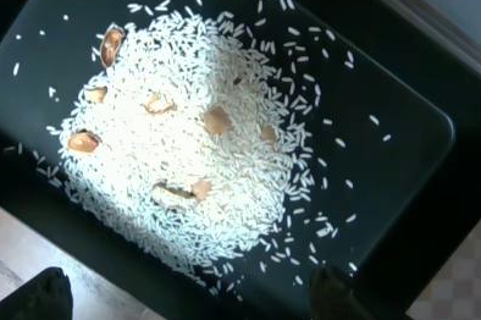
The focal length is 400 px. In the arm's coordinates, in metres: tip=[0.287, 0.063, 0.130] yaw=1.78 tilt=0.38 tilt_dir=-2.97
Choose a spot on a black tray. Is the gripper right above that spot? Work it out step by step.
Black tray: at (430, 176)
Spot straight below the gripper: (182, 186)
Offset right in the picture ≈ 0.147 m
Offset up in the picture ≈ 0.007 m
Picture right, in the arm's axes = (cos(yaw), sin(yaw)) = (cos(1.78), sin(1.78)) = (-0.208, 0.978)
Picture up, in the arm's axes = (-sin(yaw), cos(yaw)) = (-0.978, -0.208)
Move = offset right * picture right + offset up * picture up = 0.147 * (-0.208, 0.978) + 0.007 * (-0.978, -0.208) = (-0.037, 0.142) m
Goal = tip + move = (0.287, 0.063) + (-0.037, 0.142) = (0.250, 0.205) m
Distance to move = sqrt((-0.037)^2 + 0.142^2) = 0.147 m
Lined up (within 0.02 m)? 0.147 >= 0.02, so no
